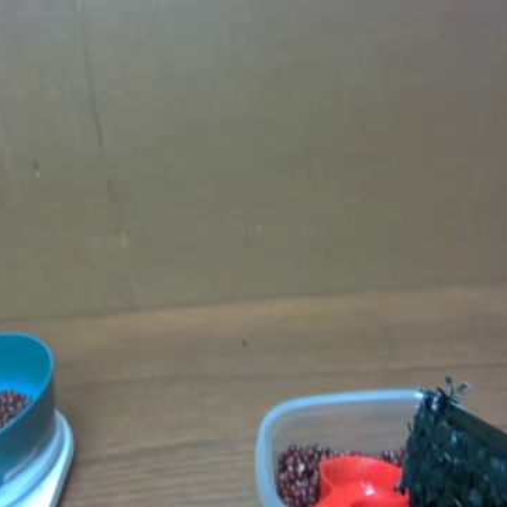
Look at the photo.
**Question:** What is the current distance between the fingertips and the orange scoop, in inches? Round it. Leave out the unit.
**Answer:** 12

